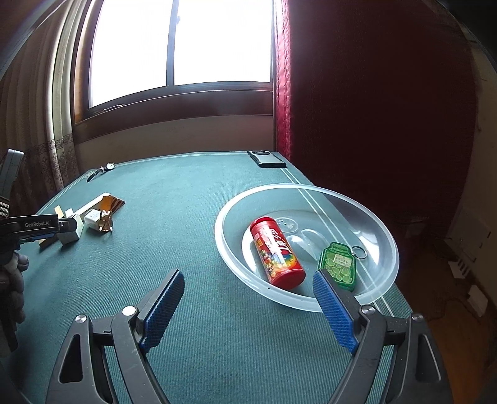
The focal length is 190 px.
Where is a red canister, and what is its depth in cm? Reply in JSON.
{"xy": [285, 272], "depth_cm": 16.5}
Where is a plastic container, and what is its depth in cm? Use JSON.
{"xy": [313, 218], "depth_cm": 29.2}
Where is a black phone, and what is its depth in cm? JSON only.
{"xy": [264, 159], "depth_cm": 52.5}
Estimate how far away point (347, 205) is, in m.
0.282
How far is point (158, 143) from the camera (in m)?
0.722
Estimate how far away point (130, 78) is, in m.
0.614
